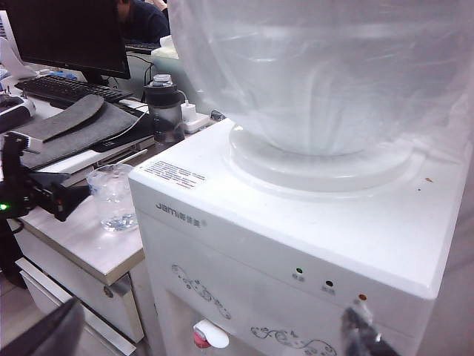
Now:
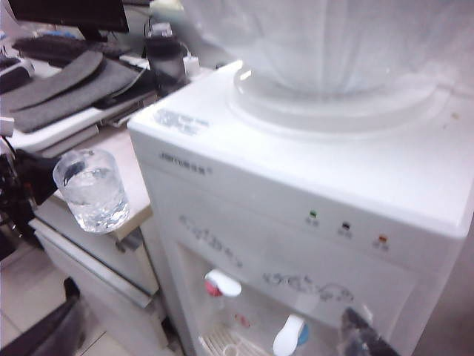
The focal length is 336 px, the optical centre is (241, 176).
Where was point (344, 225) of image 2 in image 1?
[327, 282]
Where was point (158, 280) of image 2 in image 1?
[143, 327]
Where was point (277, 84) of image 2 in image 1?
[268, 144]
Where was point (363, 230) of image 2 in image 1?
[345, 288]
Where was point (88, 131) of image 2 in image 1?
[84, 172]
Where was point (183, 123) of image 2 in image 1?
[181, 176]
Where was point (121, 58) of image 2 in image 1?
[120, 101]
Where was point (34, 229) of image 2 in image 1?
[20, 269]
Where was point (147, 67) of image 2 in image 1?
[146, 112]
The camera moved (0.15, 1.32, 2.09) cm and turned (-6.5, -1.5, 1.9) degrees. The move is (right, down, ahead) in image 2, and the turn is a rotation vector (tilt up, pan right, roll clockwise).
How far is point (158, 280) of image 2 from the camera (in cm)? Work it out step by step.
Match in image 1: (143, 327)
Lens distortion: small
Corrected for the turn = (143, 327) rotated by (6.5, 1.5, -1.9) degrees = (161, 285)
Shift in y = 285 - 280 = 5 px, too small to triangulate
Depth ≈ 62.2 cm
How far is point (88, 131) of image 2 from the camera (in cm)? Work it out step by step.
Match in image 1: (84, 172)
Lens distortion: small
Corrected for the turn = (84, 172) rotated by (6.5, 1.5, -1.9) degrees = (93, 139)
Shift in y = 139 - 131 = 8 px, too small to triangulate
Depth ≈ 70.7 cm
